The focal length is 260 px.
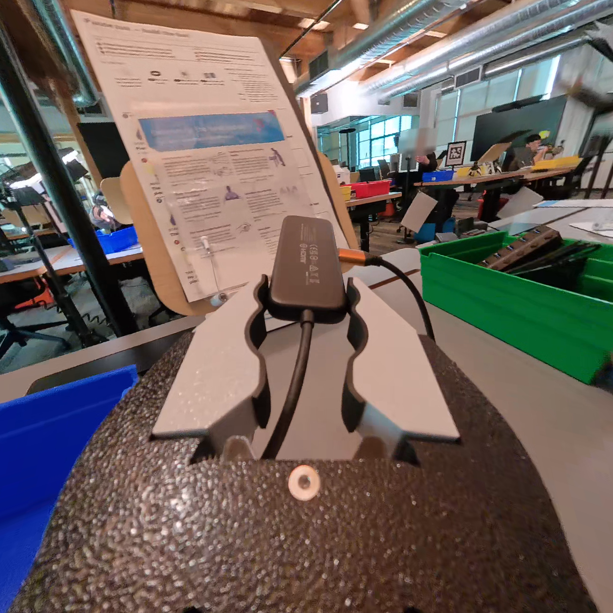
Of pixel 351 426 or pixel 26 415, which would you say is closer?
pixel 351 426

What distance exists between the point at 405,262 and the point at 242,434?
0.741 metres

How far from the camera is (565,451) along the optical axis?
0.226m

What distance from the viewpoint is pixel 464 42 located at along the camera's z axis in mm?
4596

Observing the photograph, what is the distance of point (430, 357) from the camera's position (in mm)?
84

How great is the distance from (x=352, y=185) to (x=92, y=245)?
207.1 cm

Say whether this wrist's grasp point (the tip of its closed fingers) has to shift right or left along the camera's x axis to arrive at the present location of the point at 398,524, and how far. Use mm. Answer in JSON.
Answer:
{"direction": "right", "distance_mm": 16}

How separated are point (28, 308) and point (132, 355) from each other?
3.358 m

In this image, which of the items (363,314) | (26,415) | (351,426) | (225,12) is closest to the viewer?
(351,426)

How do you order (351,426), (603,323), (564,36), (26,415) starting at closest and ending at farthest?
(351,426)
(26,415)
(603,323)
(564,36)

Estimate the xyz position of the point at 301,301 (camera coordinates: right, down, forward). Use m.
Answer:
(-0.002, -0.002, 0.121)

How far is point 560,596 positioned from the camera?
0.133ft

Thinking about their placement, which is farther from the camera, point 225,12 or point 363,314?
point 225,12

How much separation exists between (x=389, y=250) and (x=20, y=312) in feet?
13.829

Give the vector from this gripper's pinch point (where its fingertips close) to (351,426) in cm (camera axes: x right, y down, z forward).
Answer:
(1.4, 5.0, -7.6)

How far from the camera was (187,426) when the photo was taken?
64 mm

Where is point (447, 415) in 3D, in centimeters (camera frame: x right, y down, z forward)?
(3.7, 2.8, 6.7)

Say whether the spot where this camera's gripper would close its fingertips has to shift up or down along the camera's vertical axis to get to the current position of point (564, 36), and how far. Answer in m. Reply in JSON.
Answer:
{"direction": "up", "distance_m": 4.968}

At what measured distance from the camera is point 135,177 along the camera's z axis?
349 millimetres

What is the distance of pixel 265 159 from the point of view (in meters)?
0.427

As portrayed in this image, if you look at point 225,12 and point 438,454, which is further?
point 225,12

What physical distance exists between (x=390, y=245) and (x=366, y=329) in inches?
149.94

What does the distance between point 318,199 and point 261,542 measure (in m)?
0.475

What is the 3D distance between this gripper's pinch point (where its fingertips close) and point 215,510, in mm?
119

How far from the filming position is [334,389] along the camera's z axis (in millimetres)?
324

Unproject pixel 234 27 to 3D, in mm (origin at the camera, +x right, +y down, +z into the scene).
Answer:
(-1191, -4600, 4237)

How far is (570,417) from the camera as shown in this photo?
25.4 centimetres
